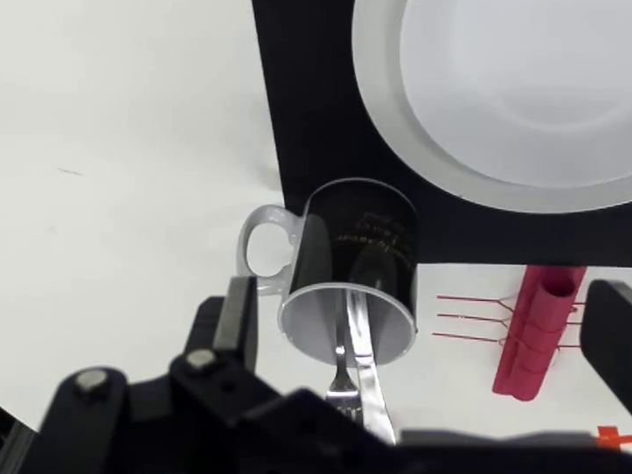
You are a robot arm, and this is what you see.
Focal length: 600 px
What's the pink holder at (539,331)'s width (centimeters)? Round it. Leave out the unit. 4
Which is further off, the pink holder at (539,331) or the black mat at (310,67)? pink holder
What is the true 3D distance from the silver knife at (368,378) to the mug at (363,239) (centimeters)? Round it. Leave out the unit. 10
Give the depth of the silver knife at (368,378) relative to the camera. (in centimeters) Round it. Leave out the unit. 40
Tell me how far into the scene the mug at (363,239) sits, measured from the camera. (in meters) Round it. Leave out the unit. 0.38
